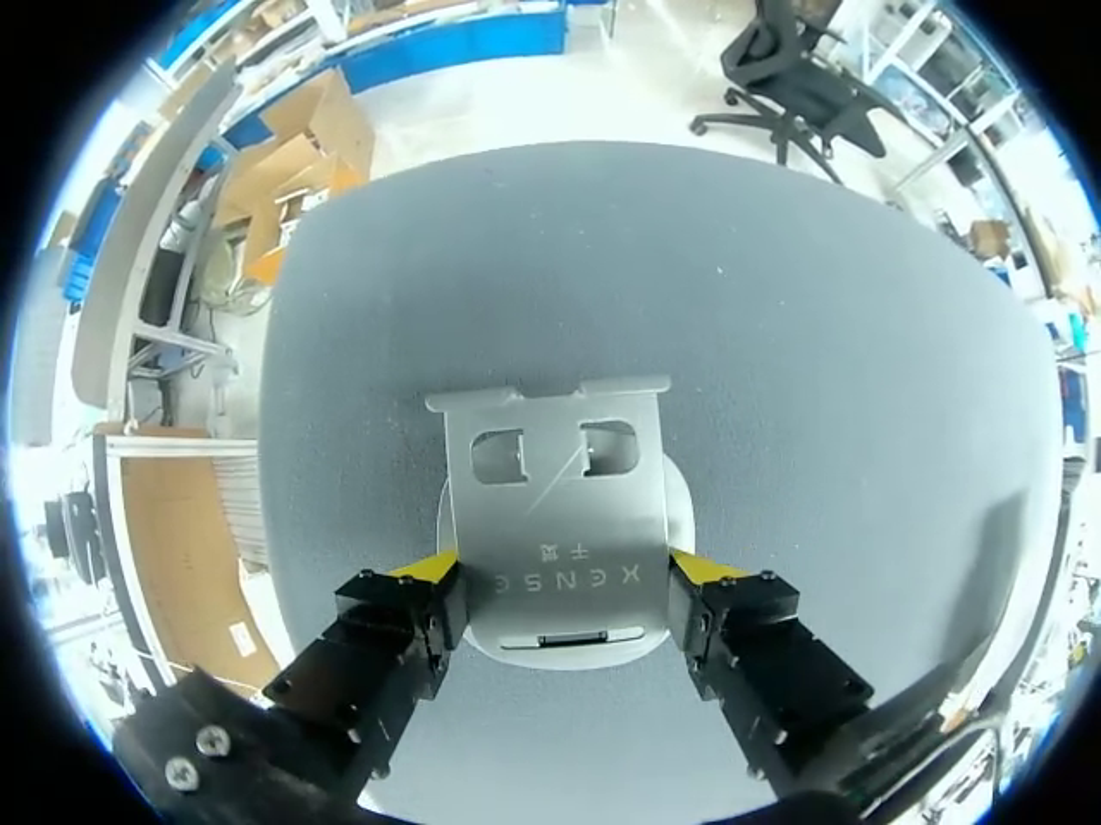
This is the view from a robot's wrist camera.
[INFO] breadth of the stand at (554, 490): 64 mm
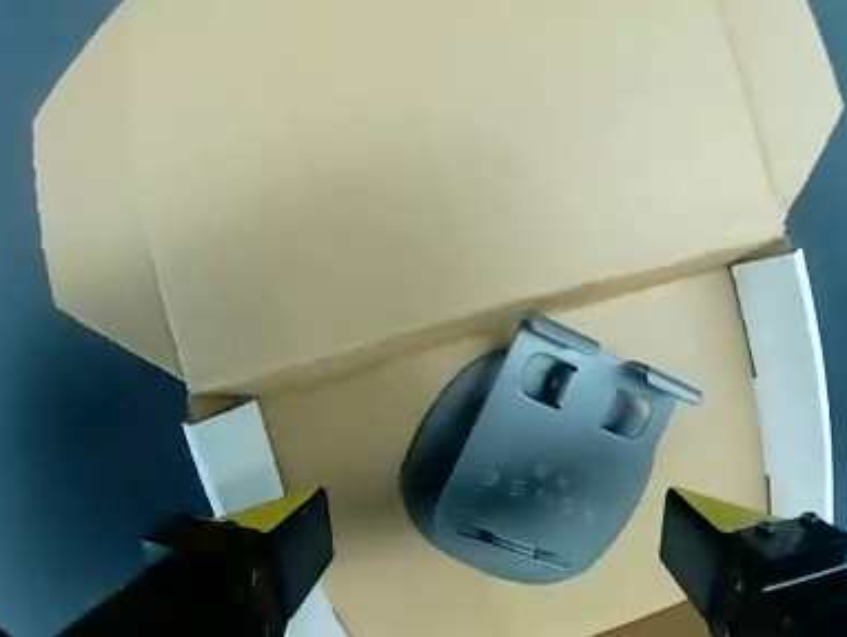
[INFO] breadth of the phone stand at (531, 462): 79 mm
